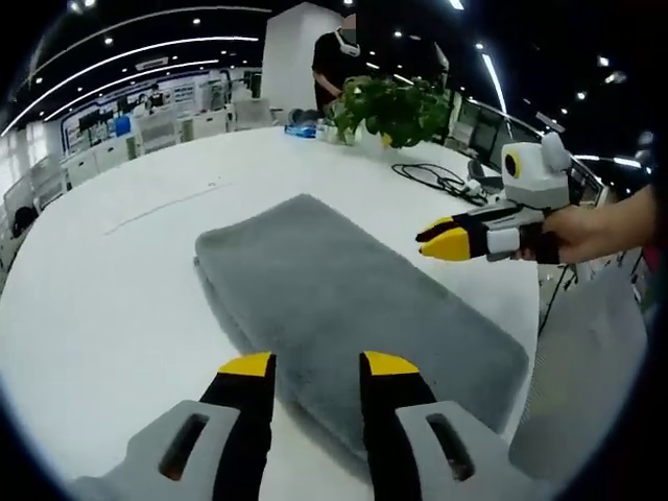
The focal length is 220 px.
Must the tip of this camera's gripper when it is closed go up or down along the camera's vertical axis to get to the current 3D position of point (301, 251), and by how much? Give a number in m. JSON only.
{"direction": "up", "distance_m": 0.053}

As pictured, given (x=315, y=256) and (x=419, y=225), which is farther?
(x=419, y=225)

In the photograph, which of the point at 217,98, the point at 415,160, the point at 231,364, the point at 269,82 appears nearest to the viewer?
the point at 231,364

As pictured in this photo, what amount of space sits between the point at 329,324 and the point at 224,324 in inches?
3.66

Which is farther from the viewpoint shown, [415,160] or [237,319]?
[415,160]

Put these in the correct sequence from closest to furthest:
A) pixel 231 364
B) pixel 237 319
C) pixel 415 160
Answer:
pixel 231 364
pixel 237 319
pixel 415 160

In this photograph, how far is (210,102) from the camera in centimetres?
232.1

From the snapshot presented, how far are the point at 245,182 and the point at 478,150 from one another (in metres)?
6.603

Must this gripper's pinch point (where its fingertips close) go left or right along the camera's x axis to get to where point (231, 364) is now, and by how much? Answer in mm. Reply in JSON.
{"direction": "left", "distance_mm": 42}

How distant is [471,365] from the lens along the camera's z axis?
0.478ft

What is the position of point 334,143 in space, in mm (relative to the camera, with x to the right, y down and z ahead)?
(27, -403, 738)

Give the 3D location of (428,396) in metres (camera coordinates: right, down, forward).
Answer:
(0.038, 0.053, 0.064)

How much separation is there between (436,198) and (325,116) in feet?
1.622

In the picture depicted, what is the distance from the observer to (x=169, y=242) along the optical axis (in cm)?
24.5

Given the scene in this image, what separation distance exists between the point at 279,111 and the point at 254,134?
216.1 cm

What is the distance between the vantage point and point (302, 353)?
0.491ft

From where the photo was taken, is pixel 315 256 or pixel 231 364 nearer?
pixel 231 364

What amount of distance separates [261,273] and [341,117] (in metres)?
0.605

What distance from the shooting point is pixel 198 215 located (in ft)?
0.982

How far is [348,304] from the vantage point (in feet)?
0.614

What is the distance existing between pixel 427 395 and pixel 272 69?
13.277ft

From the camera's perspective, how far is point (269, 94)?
2829 millimetres

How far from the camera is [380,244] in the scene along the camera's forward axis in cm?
25.8

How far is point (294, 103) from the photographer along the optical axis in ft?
8.477

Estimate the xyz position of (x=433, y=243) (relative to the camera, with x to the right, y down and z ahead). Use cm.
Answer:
(10.1, -1.0, 19.2)

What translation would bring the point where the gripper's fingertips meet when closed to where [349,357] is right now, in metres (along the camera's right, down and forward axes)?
(0.019, 0.026, 0.026)

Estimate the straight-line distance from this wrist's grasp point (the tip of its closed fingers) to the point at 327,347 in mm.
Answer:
36
